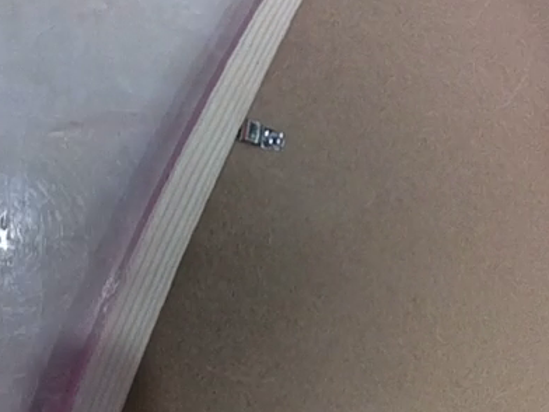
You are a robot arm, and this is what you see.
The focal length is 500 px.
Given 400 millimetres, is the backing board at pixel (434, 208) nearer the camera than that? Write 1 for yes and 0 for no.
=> 1
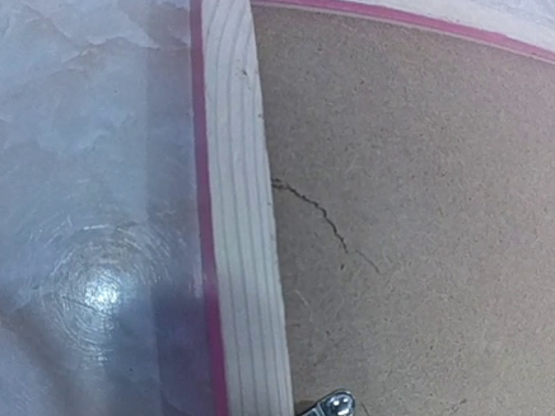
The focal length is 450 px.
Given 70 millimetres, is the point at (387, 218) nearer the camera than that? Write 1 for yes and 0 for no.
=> 0
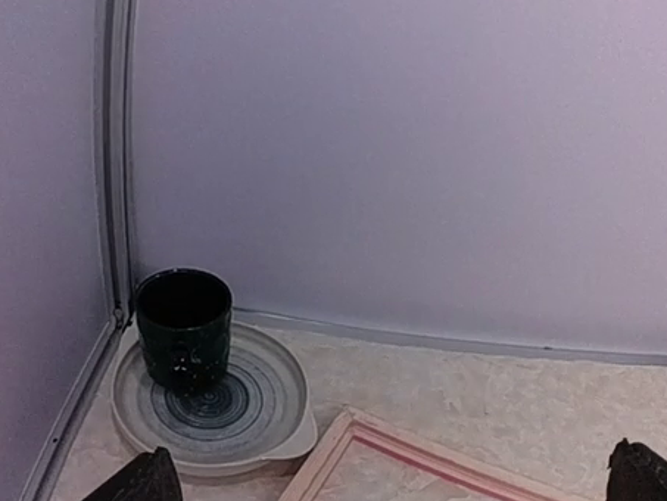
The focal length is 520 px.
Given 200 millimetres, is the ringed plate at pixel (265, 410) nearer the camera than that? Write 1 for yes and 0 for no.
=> 0
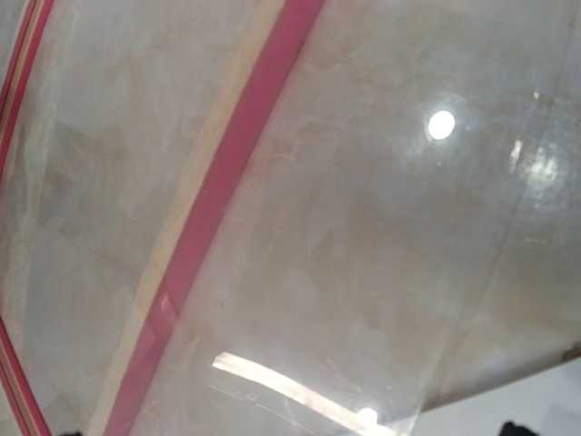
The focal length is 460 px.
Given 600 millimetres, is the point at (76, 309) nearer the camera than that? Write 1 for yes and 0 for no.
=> 1
